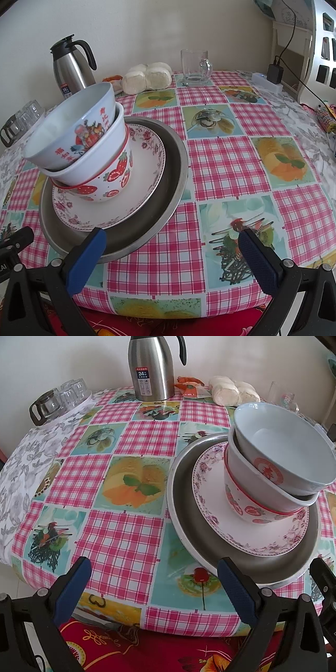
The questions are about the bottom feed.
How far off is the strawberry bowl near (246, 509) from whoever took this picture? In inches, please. 6.0in
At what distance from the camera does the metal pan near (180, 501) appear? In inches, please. 7.3in
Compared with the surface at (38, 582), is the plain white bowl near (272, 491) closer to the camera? yes
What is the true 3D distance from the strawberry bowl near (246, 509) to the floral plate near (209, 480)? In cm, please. 8.0cm
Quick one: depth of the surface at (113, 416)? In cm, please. 38.1cm
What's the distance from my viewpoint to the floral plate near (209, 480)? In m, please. 0.220m
